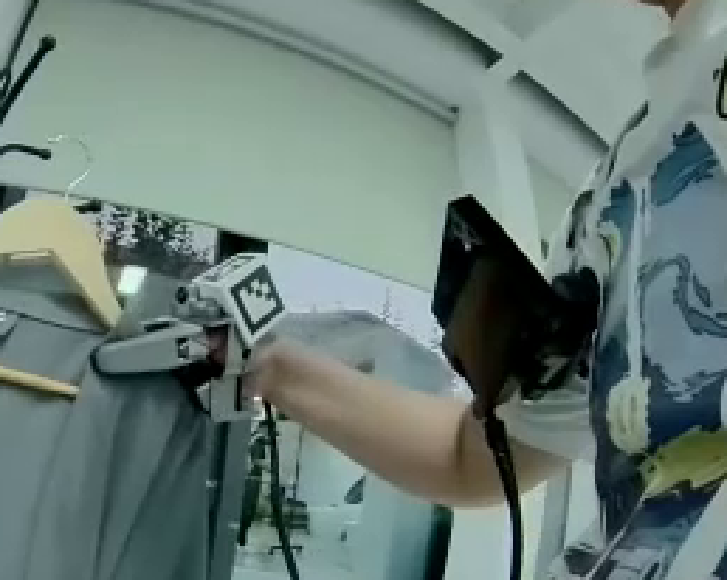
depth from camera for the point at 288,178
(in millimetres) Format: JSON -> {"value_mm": 1240}
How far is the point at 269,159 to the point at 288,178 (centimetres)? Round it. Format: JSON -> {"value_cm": 8}
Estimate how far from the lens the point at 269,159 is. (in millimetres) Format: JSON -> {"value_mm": 1224}
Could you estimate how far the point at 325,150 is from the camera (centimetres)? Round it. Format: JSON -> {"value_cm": 136}
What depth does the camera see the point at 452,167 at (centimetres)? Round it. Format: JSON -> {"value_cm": 172}
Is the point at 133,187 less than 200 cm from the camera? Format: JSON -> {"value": true}
